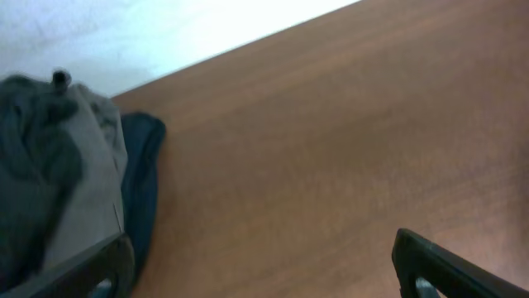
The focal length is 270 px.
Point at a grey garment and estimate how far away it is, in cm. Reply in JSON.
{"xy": [91, 223], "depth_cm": 24.4}
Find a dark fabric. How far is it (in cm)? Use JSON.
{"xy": [144, 128], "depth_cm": 36.3}
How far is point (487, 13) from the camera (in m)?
0.42
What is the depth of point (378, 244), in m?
0.26
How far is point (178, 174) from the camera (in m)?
0.36
